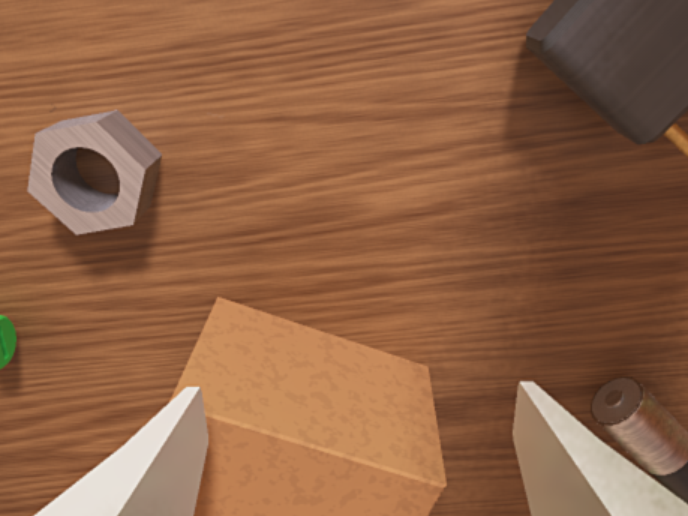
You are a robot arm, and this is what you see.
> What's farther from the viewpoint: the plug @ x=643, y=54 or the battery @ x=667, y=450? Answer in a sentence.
The battery is further away.
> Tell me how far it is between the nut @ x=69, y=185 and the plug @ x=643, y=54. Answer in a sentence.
It comes to 170 mm.
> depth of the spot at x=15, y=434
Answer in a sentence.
The spot at x=15, y=434 sits about 248 mm away.
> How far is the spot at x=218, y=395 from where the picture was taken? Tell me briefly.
About 174 mm.
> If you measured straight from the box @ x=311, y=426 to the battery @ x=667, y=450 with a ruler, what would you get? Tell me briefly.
131 mm or so.
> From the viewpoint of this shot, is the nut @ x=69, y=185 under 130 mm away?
No.
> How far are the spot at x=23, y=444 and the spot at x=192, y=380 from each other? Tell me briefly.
Just about 121 mm.
